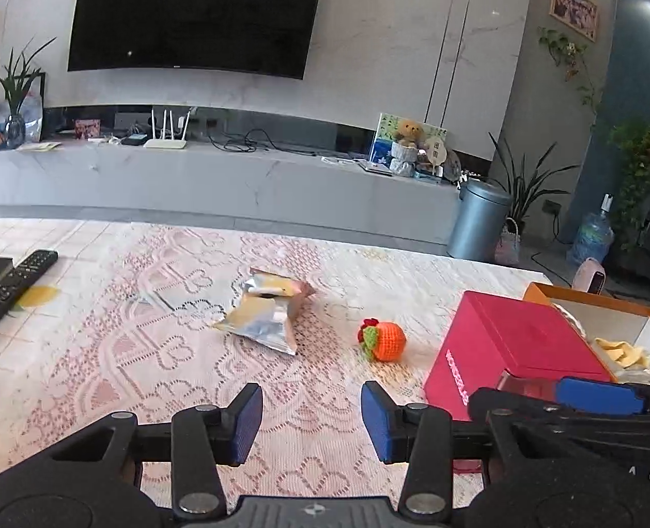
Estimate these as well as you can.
Measured from the camera, the orange-rimmed box at pixel (601, 319) is 17 in away.
The extra depth of the orange knitted fruit toy at pixel (381, 340) over the red box at pixel (513, 347) is 5 in.
The range from the camera to the remote control at pixel (10, 285) is 14 in.
Checking the spot at pixel (99, 105) against the crumpled foil snack bag at pixel (268, 311), the farther from the camera turns out to be the spot at pixel (99, 105).
The spot at pixel (151, 157) lies at roughly 62 in from the camera.
The picture puts the spot at pixel (242, 352) at a depth of 15 in.
Out of the spot at pixel (62, 251) and the spot at pixel (300, 102), the one further from the camera is the spot at pixel (300, 102).
The camera sees the spot at pixel (59, 411) at a depth of 10 in.
